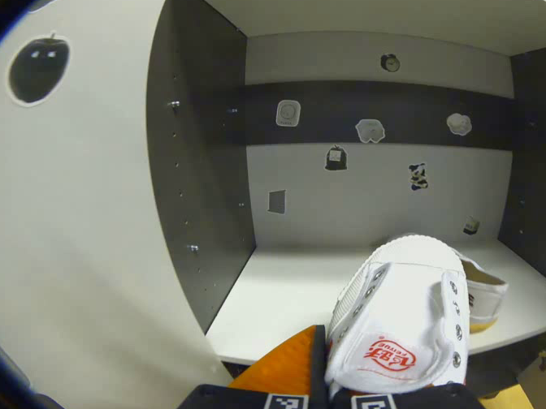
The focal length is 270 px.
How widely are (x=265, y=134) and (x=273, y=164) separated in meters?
0.057

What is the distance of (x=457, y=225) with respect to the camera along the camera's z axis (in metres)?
0.378

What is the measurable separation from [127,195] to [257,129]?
29.7cm

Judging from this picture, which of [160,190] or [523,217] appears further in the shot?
[523,217]

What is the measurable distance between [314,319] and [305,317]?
0.040 ft

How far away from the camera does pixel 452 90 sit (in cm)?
30.9

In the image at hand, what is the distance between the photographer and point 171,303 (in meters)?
0.184

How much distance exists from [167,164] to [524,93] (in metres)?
0.532

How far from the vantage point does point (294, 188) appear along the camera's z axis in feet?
1.393

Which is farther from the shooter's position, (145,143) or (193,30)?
(193,30)

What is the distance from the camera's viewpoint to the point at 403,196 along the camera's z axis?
38.8cm

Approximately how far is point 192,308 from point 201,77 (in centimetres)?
27.5

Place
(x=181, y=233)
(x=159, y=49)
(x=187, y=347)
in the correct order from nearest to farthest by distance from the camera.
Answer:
(x=159, y=49) < (x=187, y=347) < (x=181, y=233)

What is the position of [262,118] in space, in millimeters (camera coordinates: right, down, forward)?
(-22, -156, 399)

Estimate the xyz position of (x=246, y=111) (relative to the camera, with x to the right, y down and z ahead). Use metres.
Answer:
(-0.049, -0.171, 0.400)

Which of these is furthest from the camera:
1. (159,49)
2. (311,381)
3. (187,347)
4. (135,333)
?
(187,347)

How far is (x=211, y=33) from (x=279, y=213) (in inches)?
13.20

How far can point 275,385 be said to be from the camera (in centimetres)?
8.1

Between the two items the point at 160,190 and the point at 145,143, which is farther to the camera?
the point at 160,190

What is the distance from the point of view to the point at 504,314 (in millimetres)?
191

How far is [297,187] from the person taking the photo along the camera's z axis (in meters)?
0.423

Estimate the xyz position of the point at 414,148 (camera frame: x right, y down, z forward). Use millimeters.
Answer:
(221, -103, 358)

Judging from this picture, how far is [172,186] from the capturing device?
8.68 inches
